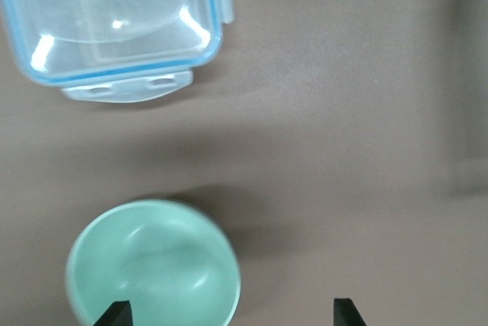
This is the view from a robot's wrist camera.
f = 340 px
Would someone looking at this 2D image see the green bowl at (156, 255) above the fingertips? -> Yes.
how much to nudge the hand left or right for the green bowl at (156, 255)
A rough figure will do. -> Roughly 8 cm left for the green bowl at (156, 255).
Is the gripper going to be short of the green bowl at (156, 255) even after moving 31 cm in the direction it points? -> No
